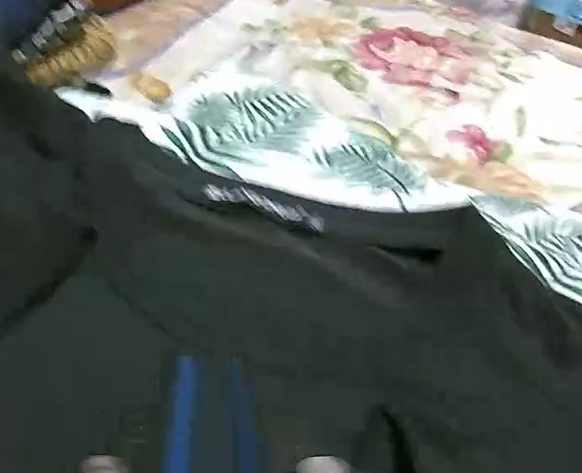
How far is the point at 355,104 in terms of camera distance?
33.02 inches

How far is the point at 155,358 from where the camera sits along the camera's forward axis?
198 mm

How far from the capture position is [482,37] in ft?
3.61

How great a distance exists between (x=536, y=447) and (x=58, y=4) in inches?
14.44

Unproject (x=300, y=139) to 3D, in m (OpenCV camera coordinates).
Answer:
(0.011, -0.101, 0.548)

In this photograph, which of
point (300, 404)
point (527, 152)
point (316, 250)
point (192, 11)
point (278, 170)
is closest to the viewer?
point (300, 404)

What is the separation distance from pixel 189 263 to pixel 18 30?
0.18 metres

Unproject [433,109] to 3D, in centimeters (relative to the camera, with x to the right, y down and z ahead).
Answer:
(24.6, -21.3, 85.5)

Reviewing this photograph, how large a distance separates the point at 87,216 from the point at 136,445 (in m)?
0.18

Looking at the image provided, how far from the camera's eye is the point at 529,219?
57.3cm

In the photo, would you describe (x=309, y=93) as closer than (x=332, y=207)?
No

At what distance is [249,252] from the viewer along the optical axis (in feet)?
0.78

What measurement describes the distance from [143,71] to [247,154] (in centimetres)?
61.9

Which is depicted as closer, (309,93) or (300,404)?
(300,404)

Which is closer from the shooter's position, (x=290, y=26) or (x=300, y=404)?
(x=300, y=404)

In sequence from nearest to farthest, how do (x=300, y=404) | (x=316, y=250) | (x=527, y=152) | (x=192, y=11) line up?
(x=300, y=404)
(x=316, y=250)
(x=527, y=152)
(x=192, y=11)

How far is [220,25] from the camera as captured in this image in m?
1.01

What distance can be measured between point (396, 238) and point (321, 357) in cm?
7.6

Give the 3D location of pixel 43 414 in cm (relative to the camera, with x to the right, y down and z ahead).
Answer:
(-9.2, 6.9, 17.5)

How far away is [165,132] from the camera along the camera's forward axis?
30.8 centimetres

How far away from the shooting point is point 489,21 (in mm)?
1179

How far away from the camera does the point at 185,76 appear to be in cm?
84.2

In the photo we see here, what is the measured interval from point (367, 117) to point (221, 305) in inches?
25.48
